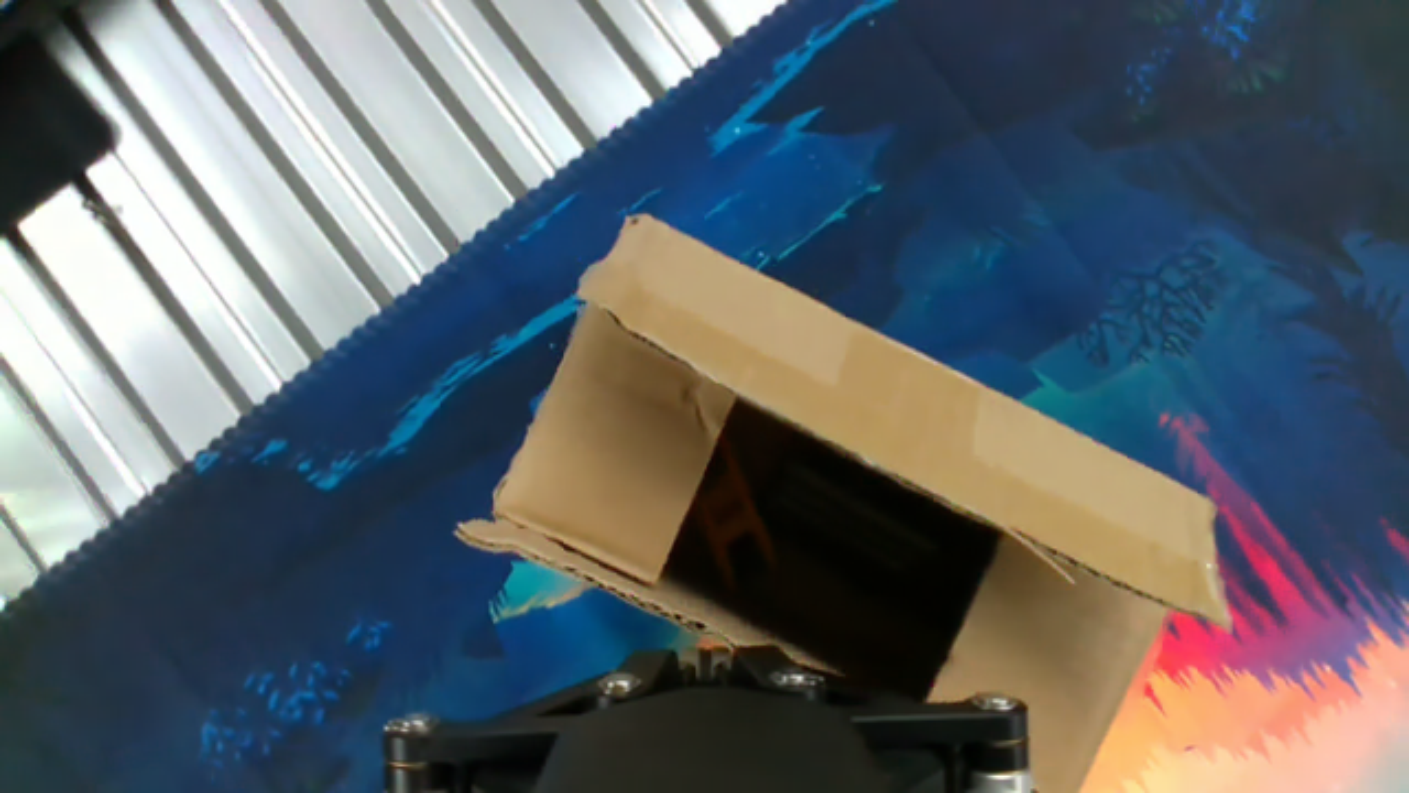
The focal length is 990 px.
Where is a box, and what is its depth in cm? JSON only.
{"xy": [776, 476], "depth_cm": 43.5}
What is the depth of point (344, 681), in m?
0.450
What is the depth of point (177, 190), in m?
0.462
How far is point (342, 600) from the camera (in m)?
0.452
